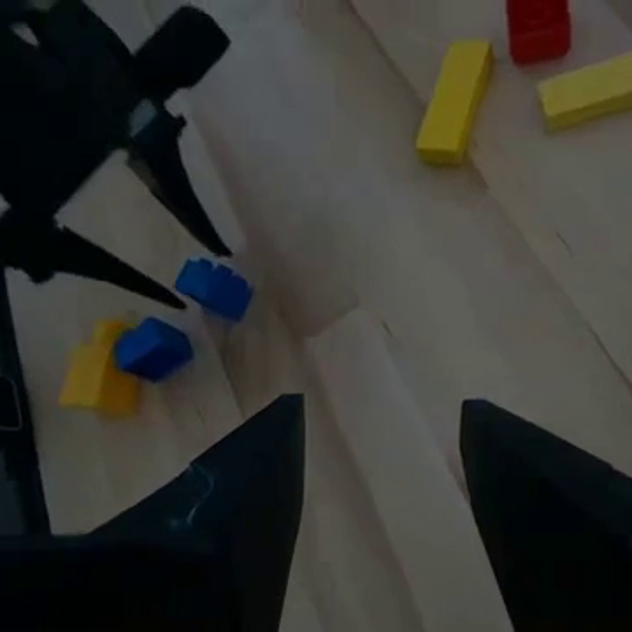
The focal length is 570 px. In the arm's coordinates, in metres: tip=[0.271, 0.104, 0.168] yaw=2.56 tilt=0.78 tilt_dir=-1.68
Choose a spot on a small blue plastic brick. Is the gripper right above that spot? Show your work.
Small blue plastic brick: at (151, 348)
Going straight down, the gripper lands at: (518, 468)
Gap right in the picture ≈ -0.192 m
Gap up in the picture ≈ 0.069 m
Picture right, in the arm's axes = (cos(yaw), sin(yaw)) = (cos(2.56), sin(2.56)) = (-0.836, 0.549)
Picture up, in the arm's axes = (-sin(yaw), cos(yaw)) = (-0.549, -0.836)
Move = gap right × picture right + gap up × picture up = -0.192 × (-0.836, 0.549) + 0.069 × (-0.549, -0.836) = (0.123, -0.163) m
Goal = tip + move = (0.271, 0.104) + (0.123, -0.163) = (0.394, -0.059) m
Distance to move = √(0.123² + (-0.163)²) = 0.204 m
Lined up (within 0.02 m)? 0.204 ≥ 0.02, so no
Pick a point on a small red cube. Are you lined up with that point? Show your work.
Small red cube: at (546, 27)
Going straight down, the gripper lands at: (518, 468)
Gap right in the picture ≈ 0.039 m
Gap up in the picture ≈ 0.229 m
Picture right, in the arm's axes = (cos(yaw), sin(yaw)) = (cos(2.56), sin(2.56)) = (-0.836, 0.549)
Picture up, in the arm's axes = (-sin(yaw), cos(yaw)) = (-0.549, -0.836)
Move = gap right × picture right + gap up × picture up = 0.039 × (-0.836, 0.549) + 0.229 × (-0.549, -0.836) = (-0.158, -0.170) m
Goal = tip + move = (0.271, 0.104) + (-0.158, -0.170) = (0.113, -0.066) m
Distance to move = √((-0.158)² + (-0.170)²) = 0.232 m
Lined up (within 0.02 m)? 0.232 ≥ 0.02, so no
